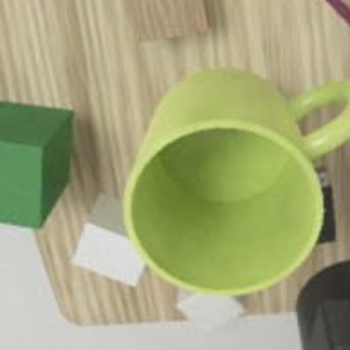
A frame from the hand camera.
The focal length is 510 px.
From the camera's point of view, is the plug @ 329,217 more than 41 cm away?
no
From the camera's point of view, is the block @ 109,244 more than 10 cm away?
yes
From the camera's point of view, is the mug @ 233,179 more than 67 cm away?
no
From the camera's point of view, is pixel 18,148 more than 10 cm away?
yes
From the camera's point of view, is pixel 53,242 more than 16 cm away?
yes
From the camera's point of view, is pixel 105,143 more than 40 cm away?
no
